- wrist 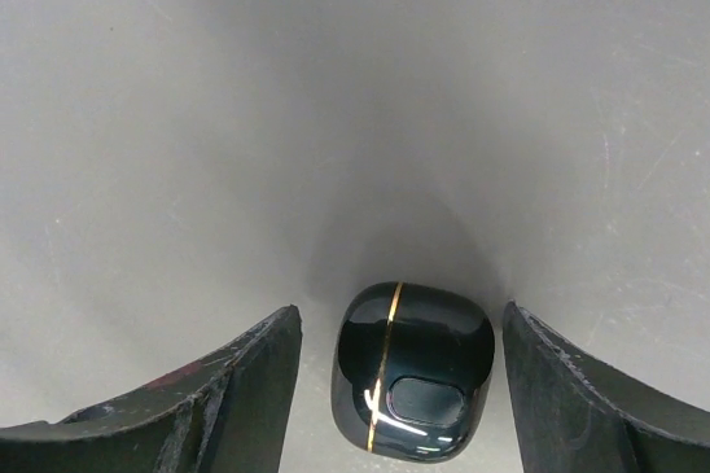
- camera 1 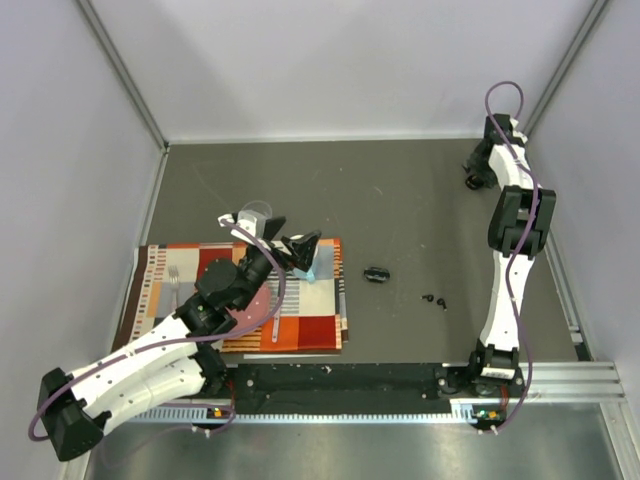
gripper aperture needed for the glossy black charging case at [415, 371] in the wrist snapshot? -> 4.3 cm
